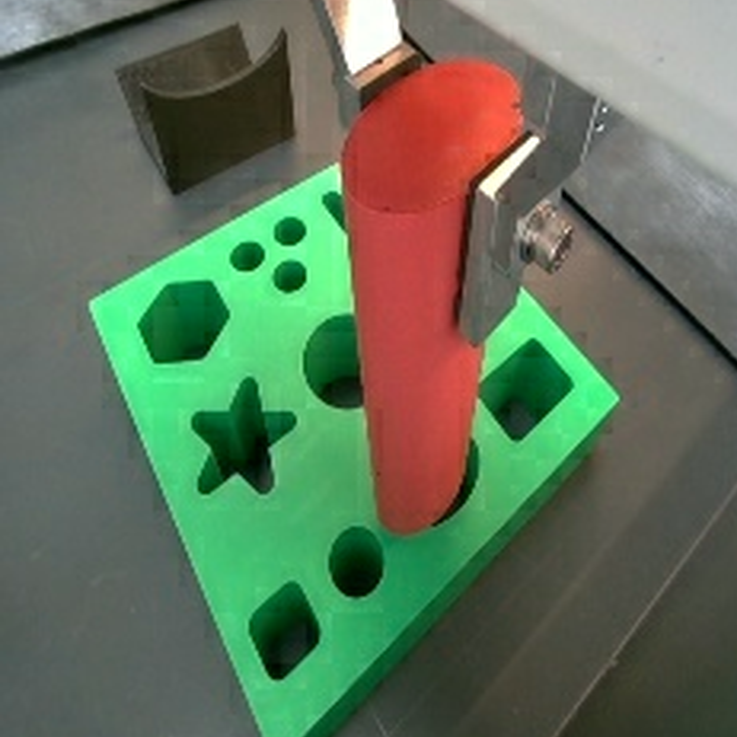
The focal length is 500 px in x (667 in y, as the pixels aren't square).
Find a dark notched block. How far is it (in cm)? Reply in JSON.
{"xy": [199, 110], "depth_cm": 39.9}
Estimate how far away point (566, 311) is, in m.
0.39
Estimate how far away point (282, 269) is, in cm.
32.8
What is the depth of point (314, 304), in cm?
31.1
